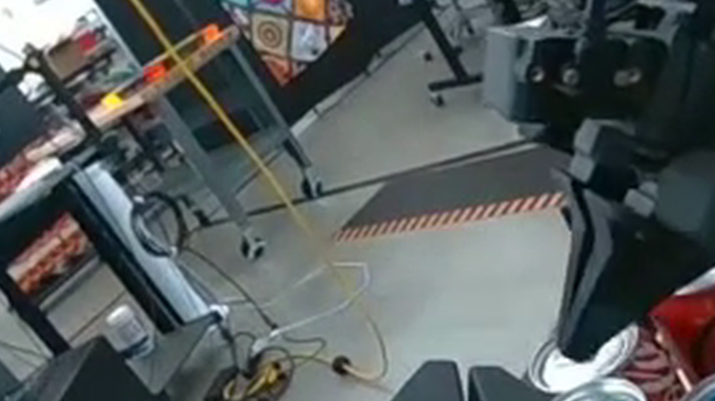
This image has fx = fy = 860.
Is the surface at (392,189) nearer than 600 cm to the camera or not? Return a boolean.
true
Check whether the distance from the camera to the surface at (588,17) exceeds 50 cm. Return a boolean.
false
What distance is there between the surface at (259,253) and the surface at (588,17) in centimetres? Digits only.
409
How far into the scene is the surface at (70,123), counting from the camera in centimetres? Digits only.
346
Measure the surface at (306,123) to the surface at (70,123), straight line. Measure in centimetres. Digits only.
260
Where along the depth axis is the surface at (474,94), counting from the camera in centimetres? Digits only.
463
